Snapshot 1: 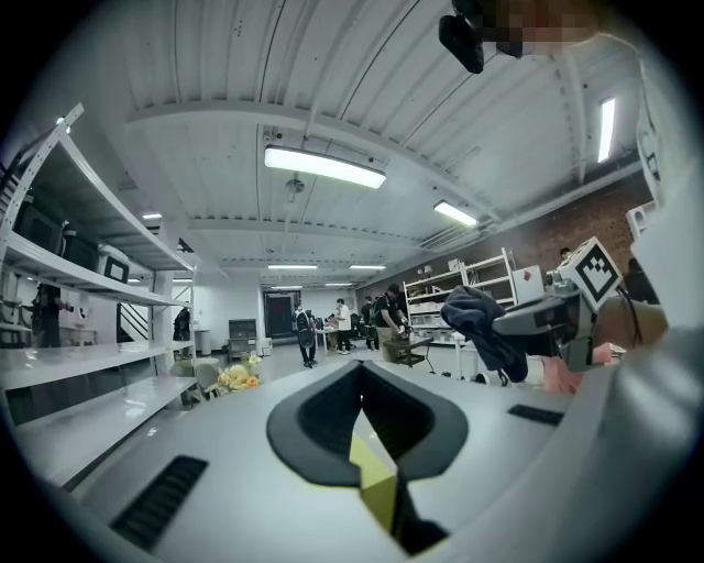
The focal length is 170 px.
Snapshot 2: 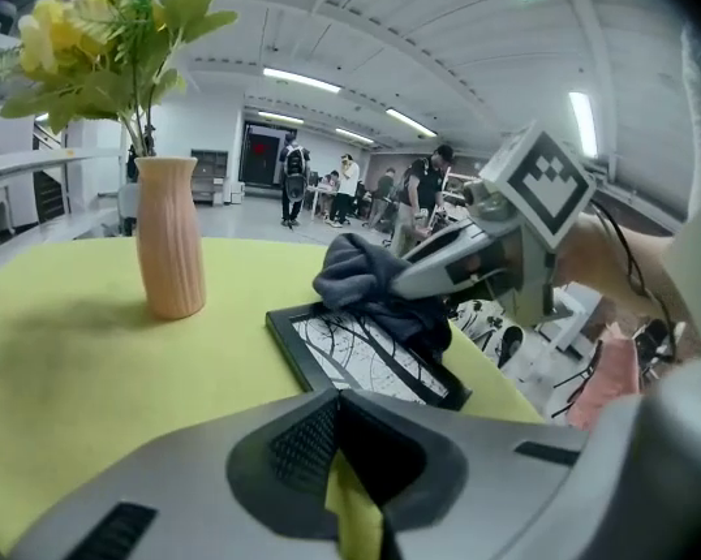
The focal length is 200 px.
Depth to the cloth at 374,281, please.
Approx. 0.6 ft.
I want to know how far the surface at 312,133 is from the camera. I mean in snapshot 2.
Approx. 15.8 ft.
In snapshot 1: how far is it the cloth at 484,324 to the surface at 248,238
Approx. 12.6 ft.
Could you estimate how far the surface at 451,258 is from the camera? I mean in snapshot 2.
Approx. 0.5 ft.
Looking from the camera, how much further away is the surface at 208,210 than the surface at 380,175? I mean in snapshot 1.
Approx. 1.6 ft.
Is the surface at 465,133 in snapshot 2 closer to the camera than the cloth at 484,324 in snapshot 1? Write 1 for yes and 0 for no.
0
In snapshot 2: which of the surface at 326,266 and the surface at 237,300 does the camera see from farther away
The surface at 326,266.
